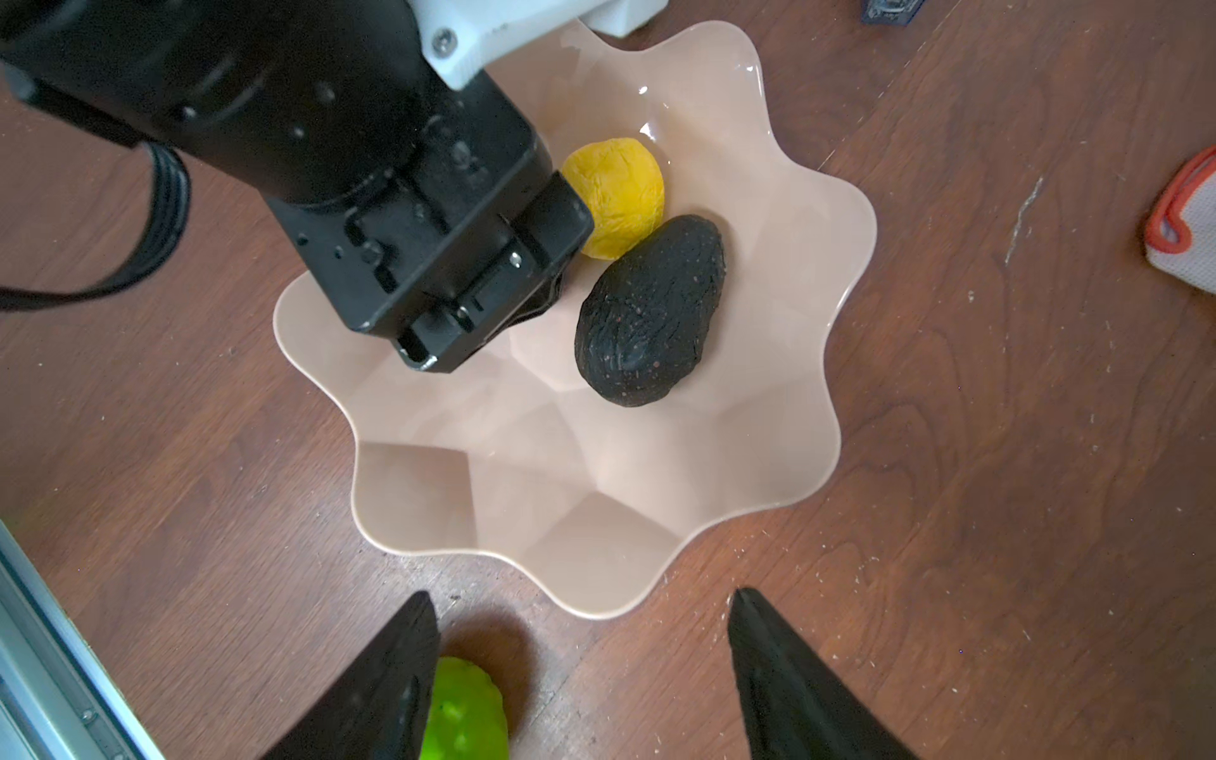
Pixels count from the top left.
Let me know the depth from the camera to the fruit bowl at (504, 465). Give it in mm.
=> Maybe 211 millimeters.
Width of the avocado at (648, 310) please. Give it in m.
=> About 0.054 meters, judging by the image.
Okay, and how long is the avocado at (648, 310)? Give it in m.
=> Estimated 0.083 meters.
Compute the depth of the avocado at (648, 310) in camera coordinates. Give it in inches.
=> Looks like 7.2 inches.
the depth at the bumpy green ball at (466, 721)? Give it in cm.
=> Somewhere near 18.3 centimeters.
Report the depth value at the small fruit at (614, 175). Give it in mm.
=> 198 millimeters or so.
